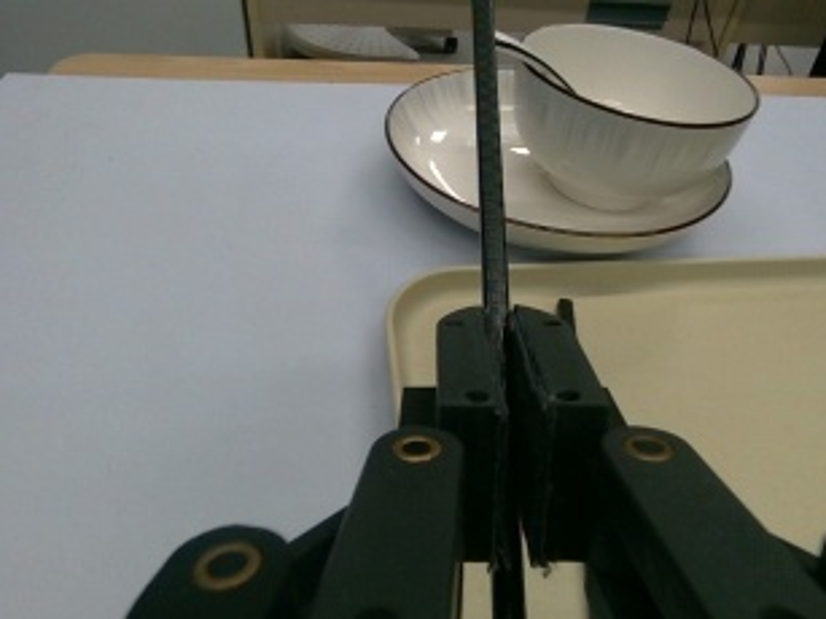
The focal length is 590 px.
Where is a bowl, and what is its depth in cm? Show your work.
Pixel: (625, 141)
Edge pixels: (516, 85), (728, 156)
Size in the image = √((728 − 516)² + (156 − 85)²) = 224 px
Real size ≈ 10.0 cm
Depth = focal length × real size ÷ size in the image = 590 × 10.0 ÷ 224 = 26.3 cm
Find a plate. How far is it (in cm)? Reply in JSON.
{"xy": [415, 133], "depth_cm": 32.4}
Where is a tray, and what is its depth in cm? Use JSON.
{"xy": [821, 367], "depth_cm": 24.3}
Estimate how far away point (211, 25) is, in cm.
123.2
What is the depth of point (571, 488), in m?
0.076
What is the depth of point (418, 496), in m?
0.062
